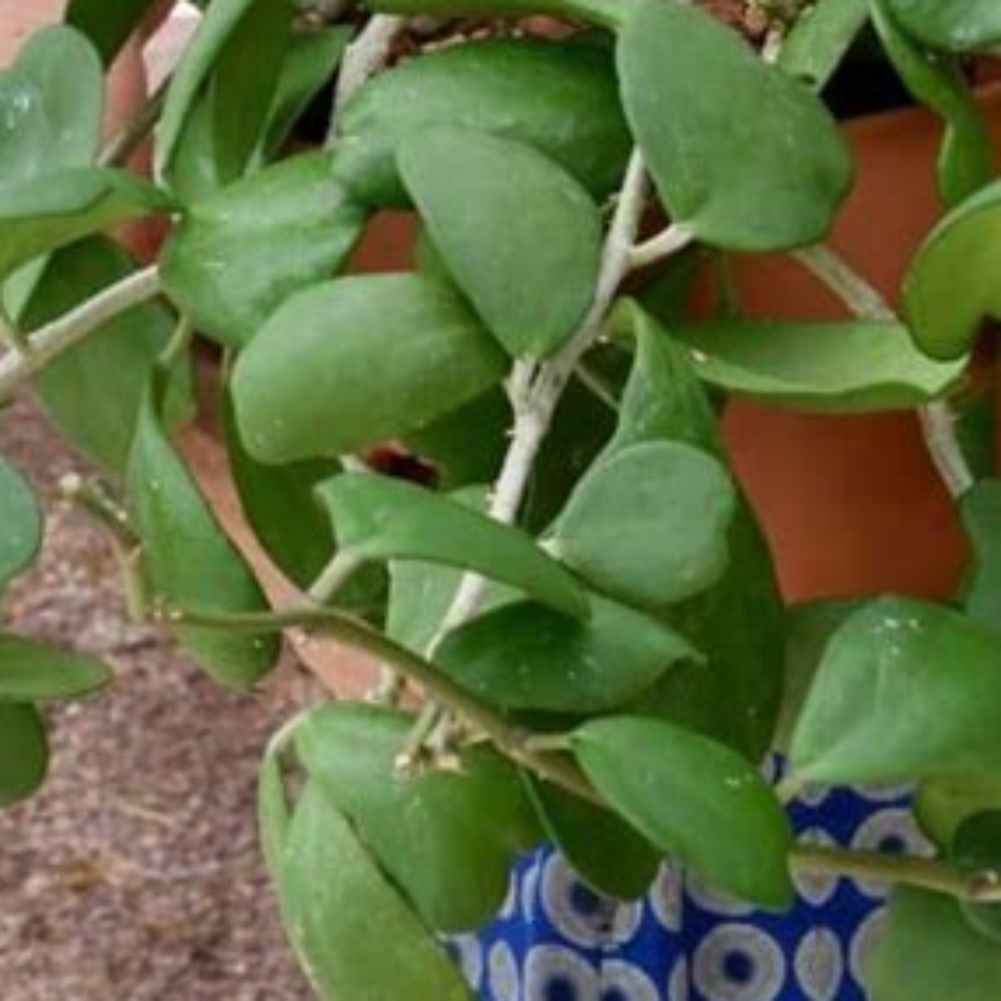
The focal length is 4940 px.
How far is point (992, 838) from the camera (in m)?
1.563
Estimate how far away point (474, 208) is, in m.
1.444
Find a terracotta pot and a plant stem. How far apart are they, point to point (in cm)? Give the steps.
Terracotta pot: pixel (873, 460), depth ~ 183.6 cm
Plant stem: pixel (621, 225), depth ~ 148.6 cm
Gap in the image plane ~ 12.4 cm
Depth gap = 183.6 - 148.6 = 35.0 cm
Total distance = sqrt(gap in the image plane**2 + depth gap**2) = sqrt(12.4**2 + 35.0**2) = 37.1 cm
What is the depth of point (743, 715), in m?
1.518
